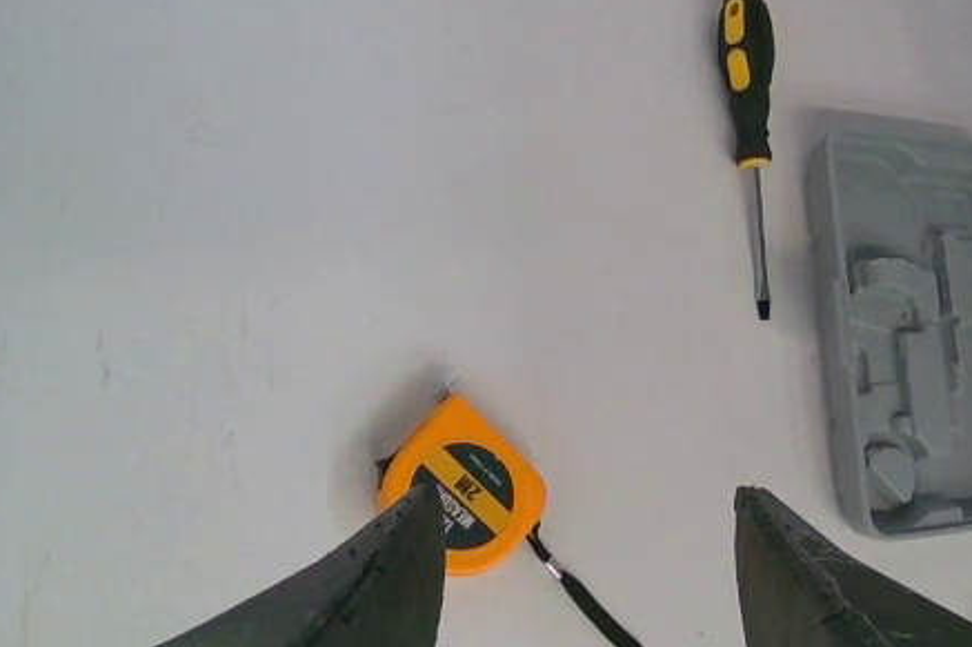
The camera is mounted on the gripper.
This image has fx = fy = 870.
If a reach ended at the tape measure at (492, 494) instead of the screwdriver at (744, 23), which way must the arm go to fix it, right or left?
right

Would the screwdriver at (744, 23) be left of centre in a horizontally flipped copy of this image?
yes

